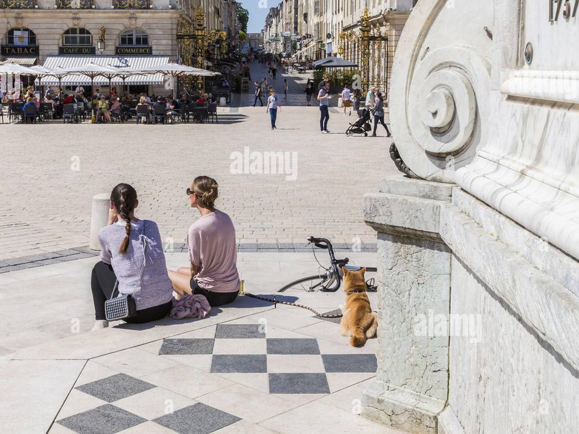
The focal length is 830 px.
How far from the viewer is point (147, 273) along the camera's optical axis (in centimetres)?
614

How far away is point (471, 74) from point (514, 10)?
554 millimetres

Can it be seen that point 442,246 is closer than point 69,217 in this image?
Yes

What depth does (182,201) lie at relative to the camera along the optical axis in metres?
12.9

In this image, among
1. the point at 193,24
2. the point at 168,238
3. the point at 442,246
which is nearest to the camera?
the point at 442,246

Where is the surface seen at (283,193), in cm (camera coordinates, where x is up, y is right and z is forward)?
(40, -11, 1385)

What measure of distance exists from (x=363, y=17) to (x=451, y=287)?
46.2 meters

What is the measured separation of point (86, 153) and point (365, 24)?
101 ft

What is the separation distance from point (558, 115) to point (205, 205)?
14.1 ft

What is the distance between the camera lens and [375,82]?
180 feet

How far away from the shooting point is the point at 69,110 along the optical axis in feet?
114

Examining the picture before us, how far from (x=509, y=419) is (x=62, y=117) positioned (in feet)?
118

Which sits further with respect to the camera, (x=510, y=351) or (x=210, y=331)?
(x=210, y=331)

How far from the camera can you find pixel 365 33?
156ft

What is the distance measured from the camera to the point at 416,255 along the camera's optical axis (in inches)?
167

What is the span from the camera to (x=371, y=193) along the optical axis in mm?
4475

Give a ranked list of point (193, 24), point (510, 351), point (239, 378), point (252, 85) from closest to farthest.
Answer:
point (510, 351) → point (239, 378) → point (193, 24) → point (252, 85)

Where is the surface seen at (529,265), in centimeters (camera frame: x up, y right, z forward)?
(-16, 81, 285)

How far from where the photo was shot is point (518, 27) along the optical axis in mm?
3447

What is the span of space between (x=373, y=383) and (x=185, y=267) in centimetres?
308

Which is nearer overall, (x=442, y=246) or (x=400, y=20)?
(x=442, y=246)

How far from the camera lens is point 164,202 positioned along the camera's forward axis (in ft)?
42.0

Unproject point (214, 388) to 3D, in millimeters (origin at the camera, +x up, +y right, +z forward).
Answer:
(-993, -436, 4844)
